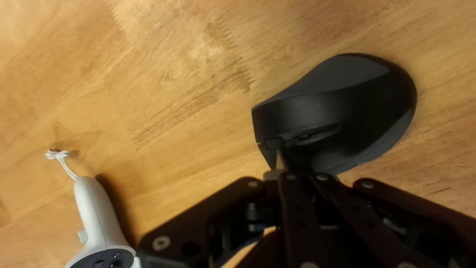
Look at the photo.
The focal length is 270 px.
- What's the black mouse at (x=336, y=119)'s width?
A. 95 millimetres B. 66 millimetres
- B.
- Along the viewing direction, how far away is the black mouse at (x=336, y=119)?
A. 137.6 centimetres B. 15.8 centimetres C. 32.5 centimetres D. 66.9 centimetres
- B.
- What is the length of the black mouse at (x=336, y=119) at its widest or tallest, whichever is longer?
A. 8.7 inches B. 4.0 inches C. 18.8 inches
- B.
